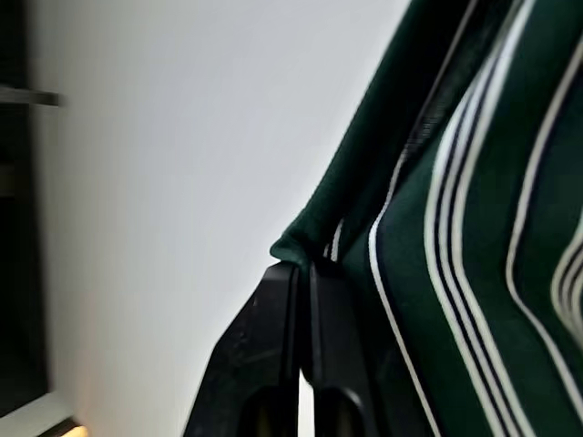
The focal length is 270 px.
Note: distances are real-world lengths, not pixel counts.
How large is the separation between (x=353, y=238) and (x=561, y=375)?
88 mm

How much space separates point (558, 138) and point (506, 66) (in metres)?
0.030

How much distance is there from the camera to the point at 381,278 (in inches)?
3.51

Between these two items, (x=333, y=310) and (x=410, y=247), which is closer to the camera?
(x=333, y=310)

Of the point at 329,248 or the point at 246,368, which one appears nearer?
the point at 246,368

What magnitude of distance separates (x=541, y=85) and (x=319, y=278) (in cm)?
9.9

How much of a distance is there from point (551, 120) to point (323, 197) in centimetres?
8.1

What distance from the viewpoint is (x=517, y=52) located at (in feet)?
0.299

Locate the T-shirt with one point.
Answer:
[455,228]

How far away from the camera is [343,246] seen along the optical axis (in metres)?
0.093

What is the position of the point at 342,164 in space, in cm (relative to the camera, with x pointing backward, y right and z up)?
(-8.8, 1.5, 2.3)

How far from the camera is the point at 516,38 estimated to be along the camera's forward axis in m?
0.091

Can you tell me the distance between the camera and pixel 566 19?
84 millimetres

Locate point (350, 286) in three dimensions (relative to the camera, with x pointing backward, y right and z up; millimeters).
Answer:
(-74, 15, -13)

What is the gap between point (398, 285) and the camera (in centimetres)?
8.8

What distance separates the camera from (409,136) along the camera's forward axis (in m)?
0.086

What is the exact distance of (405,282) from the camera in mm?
88
